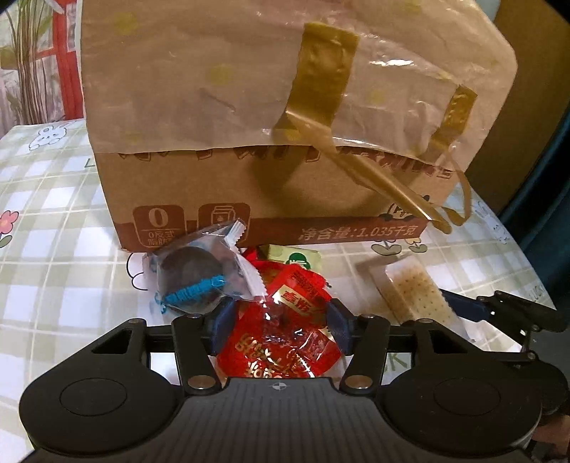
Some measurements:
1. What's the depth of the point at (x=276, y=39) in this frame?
0.091 meters
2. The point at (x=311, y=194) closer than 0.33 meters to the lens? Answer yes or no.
yes
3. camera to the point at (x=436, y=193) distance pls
0.210 meters
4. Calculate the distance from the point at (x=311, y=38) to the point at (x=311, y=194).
0.102 meters
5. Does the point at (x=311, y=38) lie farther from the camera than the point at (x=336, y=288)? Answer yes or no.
no
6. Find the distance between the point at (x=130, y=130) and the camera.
0.108 meters
